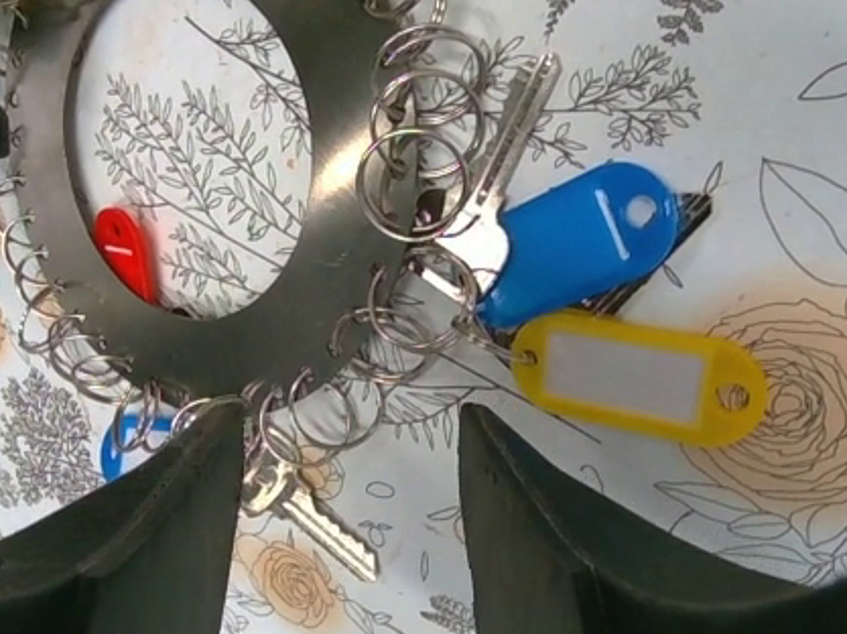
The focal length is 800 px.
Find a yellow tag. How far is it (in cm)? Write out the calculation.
Pixel: (687, 389)
Opposite edges: (515, 355), (766, 402)
Size in the image = √((766 − 515)² + (402 − 355)²) = 255 px
Physical size ≈ 4.8 cm
Distance = focal length × physical size ÷ size in the image = 800 × 4.8 ÷ 255 = 15.1 cm
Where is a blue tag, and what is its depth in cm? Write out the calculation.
Pixel: (596, 232)
Opposite edges: (503, 268), (674, 200)
Size in the image = √((674 − 503)² + (268 − 200)²) = 184 px
Physical size ≈ 3.6 cm
Distance = focal length × physical size ÷ size in the image = 800 × 3.6 ÷ 184 = 15.7 cm
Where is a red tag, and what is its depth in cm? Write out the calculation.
Pixel: (118, 236)
Opposite edges: (108, 207), (138, 296)
Size in the image = √((138 − 108)² + (296 − 207)²) = 94 px
Physical size ≈ 2.6 cm
Distance = focal length × physical size ÷ size in the image = 800 × 2.6 ÷ 94 = 22.1 cm
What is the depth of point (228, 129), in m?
0.20
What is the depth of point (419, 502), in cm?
19.7
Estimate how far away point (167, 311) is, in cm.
22.5
